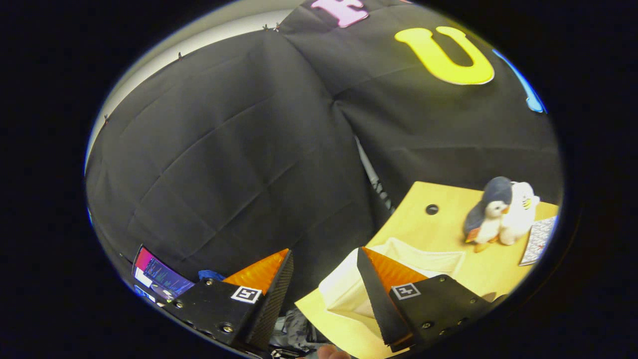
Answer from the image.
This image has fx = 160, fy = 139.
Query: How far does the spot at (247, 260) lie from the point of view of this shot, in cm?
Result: 67.0
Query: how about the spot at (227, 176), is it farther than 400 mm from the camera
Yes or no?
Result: Yes.
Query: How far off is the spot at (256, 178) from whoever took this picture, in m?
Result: 0.647
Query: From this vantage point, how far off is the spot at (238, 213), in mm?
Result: 625
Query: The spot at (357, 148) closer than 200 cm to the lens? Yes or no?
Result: Yes.
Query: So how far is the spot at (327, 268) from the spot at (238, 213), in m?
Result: 0.678
